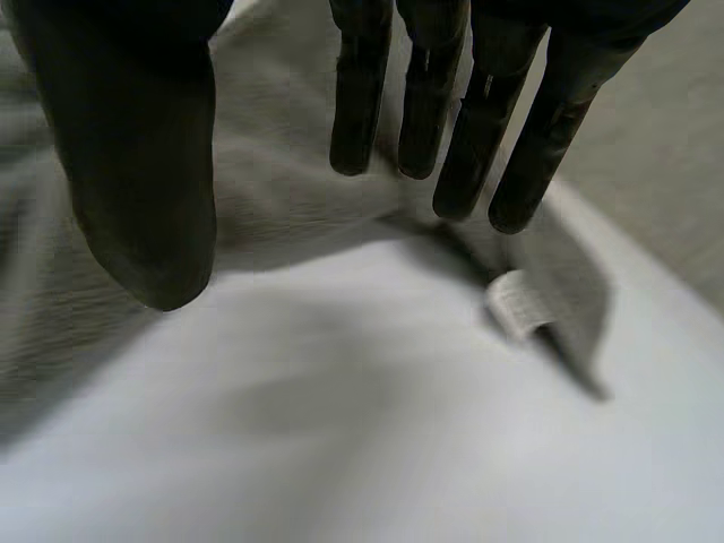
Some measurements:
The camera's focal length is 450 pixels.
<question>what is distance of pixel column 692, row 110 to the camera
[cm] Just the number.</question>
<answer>59.1</answer>
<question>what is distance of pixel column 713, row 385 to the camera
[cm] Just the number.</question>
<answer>43.1</answer>
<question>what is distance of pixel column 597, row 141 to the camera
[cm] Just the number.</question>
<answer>68.8</answer>
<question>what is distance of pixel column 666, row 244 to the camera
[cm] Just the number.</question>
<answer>61.6</answer>
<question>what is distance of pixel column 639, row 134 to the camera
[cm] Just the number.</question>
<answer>64.2</answer>
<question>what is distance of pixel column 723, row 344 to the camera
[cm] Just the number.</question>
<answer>51.1</answer>
